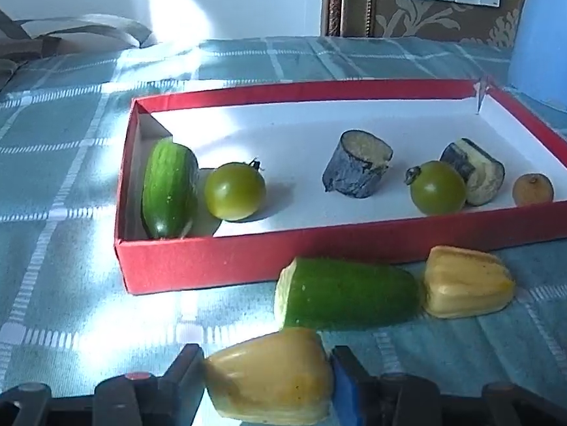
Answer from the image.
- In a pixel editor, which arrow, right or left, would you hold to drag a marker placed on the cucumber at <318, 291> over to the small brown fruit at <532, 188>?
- right
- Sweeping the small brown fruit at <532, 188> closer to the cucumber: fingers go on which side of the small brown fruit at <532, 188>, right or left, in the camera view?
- right
